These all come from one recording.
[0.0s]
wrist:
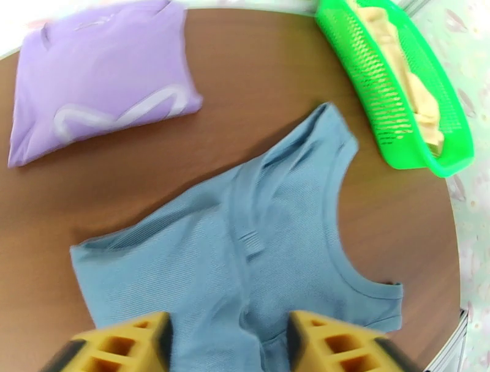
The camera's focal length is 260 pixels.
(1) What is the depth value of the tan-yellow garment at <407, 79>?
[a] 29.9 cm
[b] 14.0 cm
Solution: a
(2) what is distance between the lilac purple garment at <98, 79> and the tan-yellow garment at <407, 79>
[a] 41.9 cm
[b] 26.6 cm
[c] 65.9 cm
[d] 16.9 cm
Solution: a
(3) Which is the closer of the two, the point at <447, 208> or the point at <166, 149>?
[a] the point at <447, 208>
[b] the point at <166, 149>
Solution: b
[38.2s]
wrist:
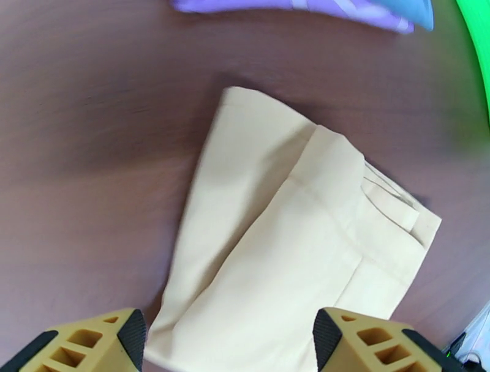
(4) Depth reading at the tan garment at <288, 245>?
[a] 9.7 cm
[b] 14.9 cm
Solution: b
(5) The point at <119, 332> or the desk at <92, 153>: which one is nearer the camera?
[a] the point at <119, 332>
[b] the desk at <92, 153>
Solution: a
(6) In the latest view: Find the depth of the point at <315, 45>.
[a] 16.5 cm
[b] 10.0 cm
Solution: a
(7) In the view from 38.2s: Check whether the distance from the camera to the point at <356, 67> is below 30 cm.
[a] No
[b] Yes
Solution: b
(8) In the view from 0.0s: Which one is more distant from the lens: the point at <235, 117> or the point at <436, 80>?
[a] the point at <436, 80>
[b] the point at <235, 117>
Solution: a
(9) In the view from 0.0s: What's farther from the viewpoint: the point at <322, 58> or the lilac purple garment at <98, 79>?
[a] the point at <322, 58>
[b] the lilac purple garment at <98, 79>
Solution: a
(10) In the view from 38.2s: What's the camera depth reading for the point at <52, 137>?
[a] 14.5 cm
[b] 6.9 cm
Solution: a
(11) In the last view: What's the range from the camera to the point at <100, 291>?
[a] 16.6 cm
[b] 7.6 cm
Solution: a
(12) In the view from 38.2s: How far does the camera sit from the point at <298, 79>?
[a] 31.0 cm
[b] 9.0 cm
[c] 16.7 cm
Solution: c
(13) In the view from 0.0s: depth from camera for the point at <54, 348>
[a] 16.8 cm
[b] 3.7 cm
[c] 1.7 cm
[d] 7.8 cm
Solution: a
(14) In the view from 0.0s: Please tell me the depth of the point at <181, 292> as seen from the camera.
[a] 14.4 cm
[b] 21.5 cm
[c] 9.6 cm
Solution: b
